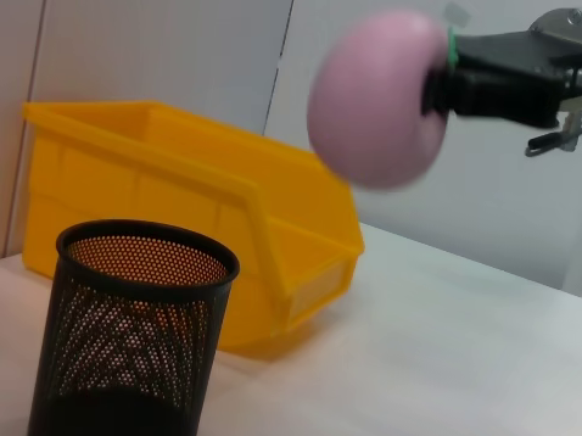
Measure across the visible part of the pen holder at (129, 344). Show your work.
Actual size ~ 7.7 cm
Edge pixels: (43, 335), (212, 361)
Size in pixels = sqrt((212 - 43)**2 + (361 - 335)**2) = 171 px
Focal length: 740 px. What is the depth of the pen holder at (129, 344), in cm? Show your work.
Distance from the camera = focal length * actual size / size in pixels = 740 * 7.7 / 171 = 33.3 cm
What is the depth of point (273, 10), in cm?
85.9
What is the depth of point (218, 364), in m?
0.480
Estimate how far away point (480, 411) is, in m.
0.506
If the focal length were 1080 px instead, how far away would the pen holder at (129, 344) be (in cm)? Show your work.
Distance from the camera = focal length * actual size / size in pixels = 1080 * 7.7 / 171 = 48.6 cm
